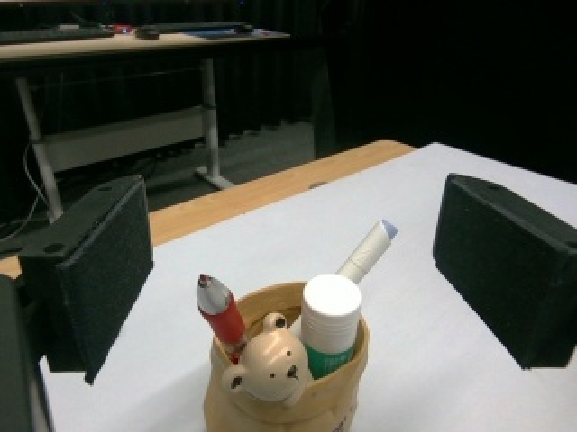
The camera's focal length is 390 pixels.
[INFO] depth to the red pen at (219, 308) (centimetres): 11.4
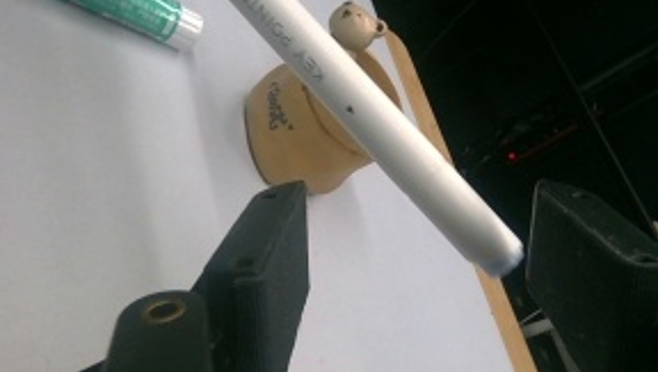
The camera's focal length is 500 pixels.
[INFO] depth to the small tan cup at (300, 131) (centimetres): 28.4
